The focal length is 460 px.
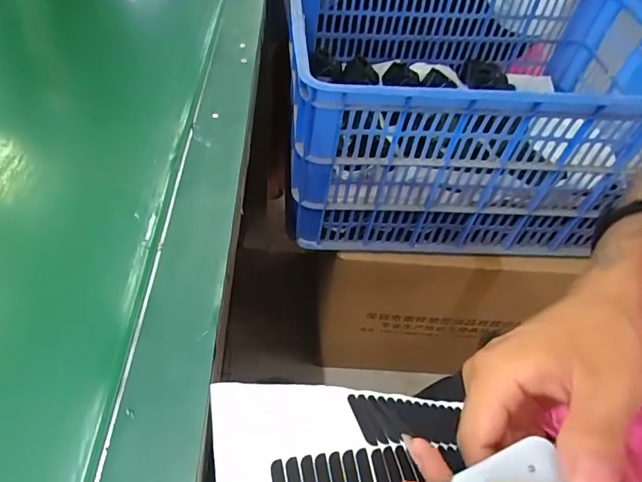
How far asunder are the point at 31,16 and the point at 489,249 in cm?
109.0

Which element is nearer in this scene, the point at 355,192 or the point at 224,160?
the point at 224,160

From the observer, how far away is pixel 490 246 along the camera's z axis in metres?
0.80

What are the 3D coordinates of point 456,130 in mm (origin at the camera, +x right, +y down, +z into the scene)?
(172, -143, 628)

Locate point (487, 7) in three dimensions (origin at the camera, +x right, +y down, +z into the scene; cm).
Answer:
(28.4, -40.7, 86.0)

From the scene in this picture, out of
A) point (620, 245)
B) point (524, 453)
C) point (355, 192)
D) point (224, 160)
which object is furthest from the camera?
point (355, 192)

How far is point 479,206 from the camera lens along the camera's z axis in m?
0.73

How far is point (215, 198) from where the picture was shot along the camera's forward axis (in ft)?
1.30

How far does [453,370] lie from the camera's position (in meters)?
1.06

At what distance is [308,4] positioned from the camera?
828 mm

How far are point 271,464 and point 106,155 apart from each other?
1.57m

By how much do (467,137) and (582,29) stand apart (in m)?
0.43

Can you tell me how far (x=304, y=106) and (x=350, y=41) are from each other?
366 mm

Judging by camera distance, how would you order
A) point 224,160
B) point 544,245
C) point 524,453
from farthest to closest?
1. point 544,245
2. point 224,160
3. point 524,453

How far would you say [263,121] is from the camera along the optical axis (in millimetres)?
1195

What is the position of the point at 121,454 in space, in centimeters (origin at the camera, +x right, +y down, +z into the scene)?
(-11.0, 11.7, 23.4)

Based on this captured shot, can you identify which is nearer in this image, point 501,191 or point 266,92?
point 501,191

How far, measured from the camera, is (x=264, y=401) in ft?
0.90

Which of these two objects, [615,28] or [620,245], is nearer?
[620,245]

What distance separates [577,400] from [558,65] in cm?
88.6

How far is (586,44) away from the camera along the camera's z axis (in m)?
0.89

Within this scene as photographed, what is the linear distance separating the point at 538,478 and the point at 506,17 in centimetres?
86.7

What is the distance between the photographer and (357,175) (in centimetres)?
67.9
